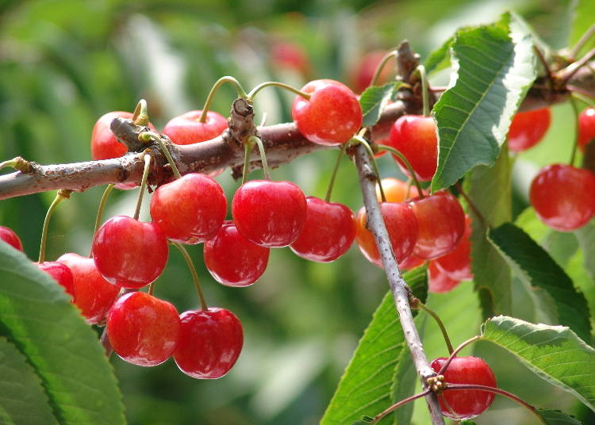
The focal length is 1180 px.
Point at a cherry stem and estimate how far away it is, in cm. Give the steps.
Location: (47, 220)
Endpoints: (38, 262), (62, 189)
Size in the image = √((62 − 38)² + (262 − 189)²) = 77 px
Physical size ≈ 2.3 cm
Depth = focal length × physical size / size in the image = 1180 × 2.3 / 77 = 35.2 cm
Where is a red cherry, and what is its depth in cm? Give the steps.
Location: (129, 251)
Endpoints: (94, 238), (164, 265)
Size in the image = √((164 − 94)² + (265 − 238)²) = 75 px
Physical size ≈ 2.2 cm
Depth = focal length × physical size / size in the image = 1180 × 2.2 / 75 = 34.6 cm
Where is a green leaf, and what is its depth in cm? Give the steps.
Location: (481, 97)
Endpoints: (447, 186), (509, 15)
Size in the image = √((509 − 447)² + (186 − 15)²) = 182 px
Physical size ≈ 5.6 cm
Depth = focal length × physical size / size in the image = 1180 × 5.6 / 182 = 36.3 cm
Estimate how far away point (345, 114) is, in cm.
37.0
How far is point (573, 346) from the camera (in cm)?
31.6
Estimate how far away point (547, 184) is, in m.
0.438
